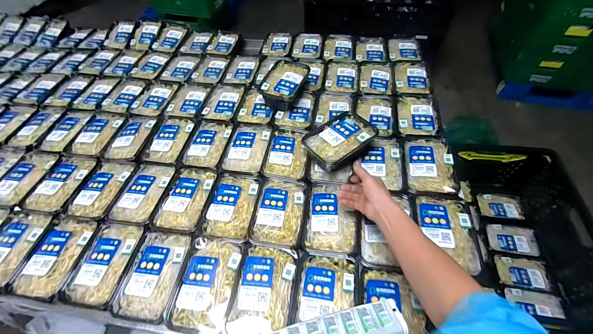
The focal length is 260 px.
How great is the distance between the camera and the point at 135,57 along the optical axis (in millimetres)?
1047

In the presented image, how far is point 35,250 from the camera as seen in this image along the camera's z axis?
0.595 meters

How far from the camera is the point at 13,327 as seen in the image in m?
1.240

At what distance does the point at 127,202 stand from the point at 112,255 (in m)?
0.131

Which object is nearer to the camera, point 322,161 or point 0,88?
point 322,161

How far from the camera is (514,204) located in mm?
1076

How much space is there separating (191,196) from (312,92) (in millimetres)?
497

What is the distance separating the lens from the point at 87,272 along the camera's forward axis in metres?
0.555

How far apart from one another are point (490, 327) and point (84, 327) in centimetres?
167.8

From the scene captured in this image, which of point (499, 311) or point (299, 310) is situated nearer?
point (499, 311)

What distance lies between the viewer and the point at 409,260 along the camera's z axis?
39.0 centimetres

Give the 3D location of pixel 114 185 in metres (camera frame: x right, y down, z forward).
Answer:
(-0.476, 0.049, 0.682)

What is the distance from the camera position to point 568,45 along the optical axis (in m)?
1.466

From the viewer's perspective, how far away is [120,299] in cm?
52.2

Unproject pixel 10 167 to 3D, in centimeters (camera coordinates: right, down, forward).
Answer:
(-80.8, 0.1, 73.7)

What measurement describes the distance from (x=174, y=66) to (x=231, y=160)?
539 mm

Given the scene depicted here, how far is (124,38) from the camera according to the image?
110.5 cm

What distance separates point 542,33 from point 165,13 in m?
2.564

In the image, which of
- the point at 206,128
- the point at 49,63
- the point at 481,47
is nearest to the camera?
the point at 206,128

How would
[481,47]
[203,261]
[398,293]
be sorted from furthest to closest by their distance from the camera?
1. [481,47]
2. [203,261]
3. [398,293]

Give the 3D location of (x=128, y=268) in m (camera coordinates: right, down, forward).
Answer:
(-0.360, 0.217, 0.558)

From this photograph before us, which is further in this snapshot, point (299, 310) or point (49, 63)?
point (49, 63)

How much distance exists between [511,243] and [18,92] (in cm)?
189.8
